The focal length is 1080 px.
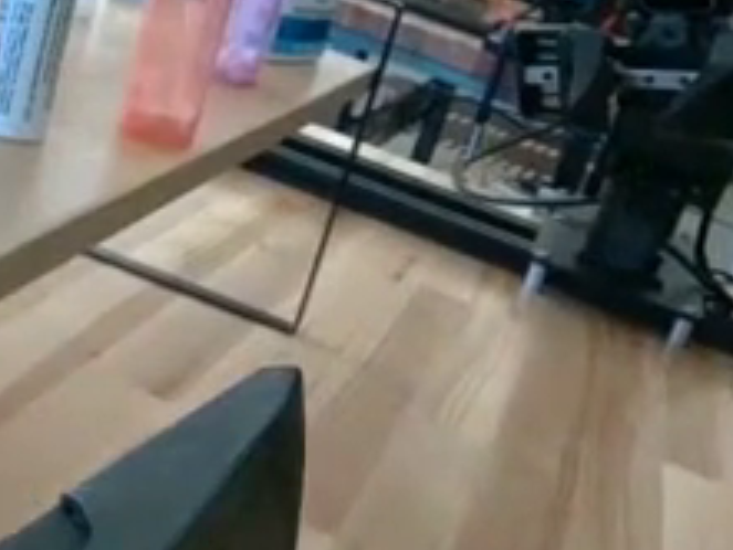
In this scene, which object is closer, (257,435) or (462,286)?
(257,435)

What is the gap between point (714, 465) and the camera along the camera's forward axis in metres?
0.564

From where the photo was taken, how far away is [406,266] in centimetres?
70.2

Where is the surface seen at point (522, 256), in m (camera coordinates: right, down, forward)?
(0.111, -0.013, 0.751)

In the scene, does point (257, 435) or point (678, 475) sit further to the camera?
point (678, 475)

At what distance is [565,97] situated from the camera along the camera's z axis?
0.664 metres

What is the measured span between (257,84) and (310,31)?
6.5cm

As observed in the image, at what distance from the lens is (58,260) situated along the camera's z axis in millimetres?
241

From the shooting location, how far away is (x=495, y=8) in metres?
1.982

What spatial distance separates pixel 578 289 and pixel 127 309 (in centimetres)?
33.1

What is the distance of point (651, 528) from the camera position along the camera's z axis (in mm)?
487

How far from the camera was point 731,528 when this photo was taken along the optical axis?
50.8 centimetres

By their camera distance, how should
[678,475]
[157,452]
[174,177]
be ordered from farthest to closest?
[678,475] > [174,177] > [157,452]

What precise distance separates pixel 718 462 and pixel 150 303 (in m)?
0.310

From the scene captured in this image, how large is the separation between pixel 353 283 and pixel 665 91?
0.220 metres

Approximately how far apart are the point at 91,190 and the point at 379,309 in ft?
1.228

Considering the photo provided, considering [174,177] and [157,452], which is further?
[174,177]

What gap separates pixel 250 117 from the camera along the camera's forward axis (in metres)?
0.364

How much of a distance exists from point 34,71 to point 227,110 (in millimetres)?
95

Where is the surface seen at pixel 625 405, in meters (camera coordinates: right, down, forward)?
(0.147, 0.074, 0.602)

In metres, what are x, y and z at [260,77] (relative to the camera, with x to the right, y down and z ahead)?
(-0.040, -0.077, 0.418)

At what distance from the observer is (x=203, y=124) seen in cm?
33.8

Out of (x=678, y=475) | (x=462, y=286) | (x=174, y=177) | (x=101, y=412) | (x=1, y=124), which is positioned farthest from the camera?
(x=462, y=286)
